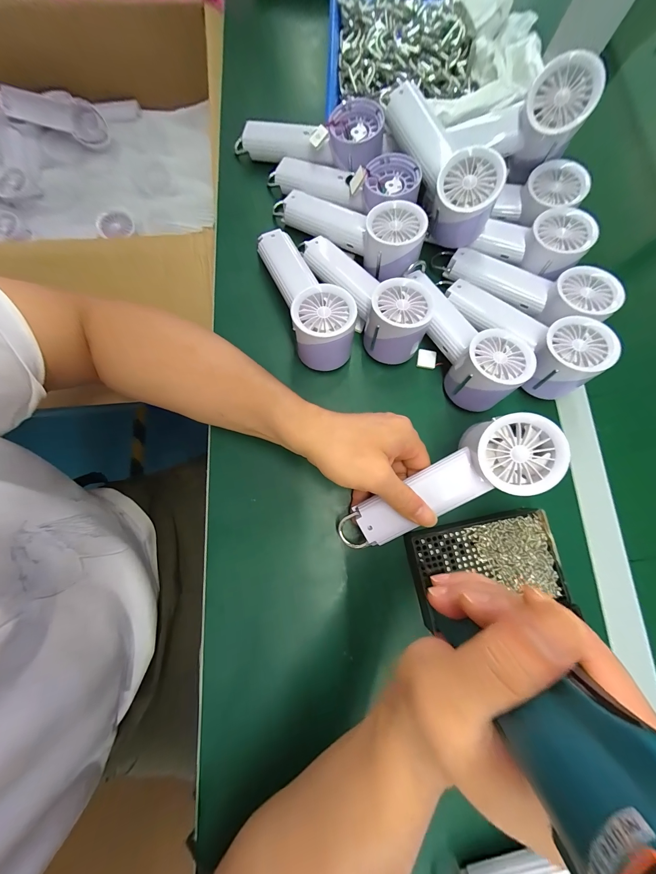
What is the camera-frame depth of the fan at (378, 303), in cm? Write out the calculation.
Edge pixels: (320, 236), (405, 362)
Actual span across the line of sight: about 16.4 cm
Span in pixels = sqrt((405 - 320)^2 + (362 - 236)^2) = 152 px
Focal length: about 290 px
Distance from the camera = focal length * actual span / span in pixels = 290 * 16.4 / 152 = 31.3 cm
